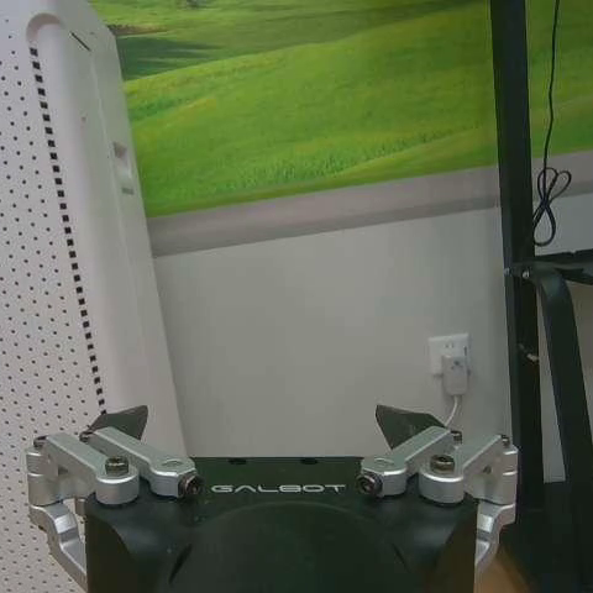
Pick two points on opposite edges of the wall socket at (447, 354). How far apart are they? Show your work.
Physical span ≈ 8.0 cm
Edges: (429, 356), (468, 352)
Span in pixels = sqrt((468 - 429)^2 + (356 - 352)^2) = 39 px
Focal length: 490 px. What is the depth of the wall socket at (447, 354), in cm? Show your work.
Depth = focal length * physical span / span in pixels = 490 * 8.0 / 39 = 100.5 cm
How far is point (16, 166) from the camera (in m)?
0.532
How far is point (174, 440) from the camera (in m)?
0.800
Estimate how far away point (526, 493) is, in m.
0.949
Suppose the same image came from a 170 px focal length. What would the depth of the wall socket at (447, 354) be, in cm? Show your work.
Depth = focal length * physical span / span in pixels = 170 * 8.0 / 39 = 34.9 cm
